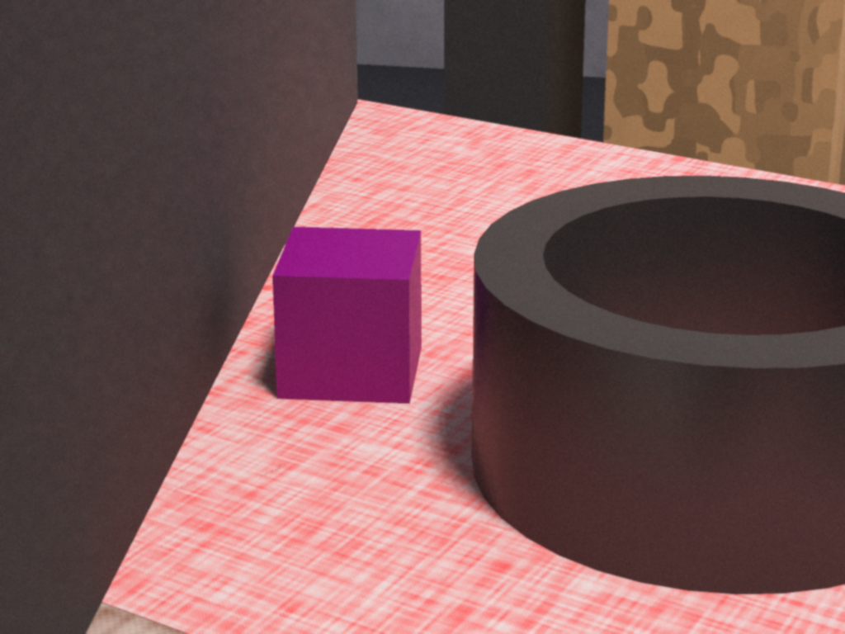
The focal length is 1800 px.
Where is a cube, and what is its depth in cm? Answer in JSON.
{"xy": [348, 314], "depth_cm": 41.1}
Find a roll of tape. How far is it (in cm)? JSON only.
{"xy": [663, 405], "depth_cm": 33.2}
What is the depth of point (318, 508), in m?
0.38
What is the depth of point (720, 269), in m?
0.41
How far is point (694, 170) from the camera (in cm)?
56.9
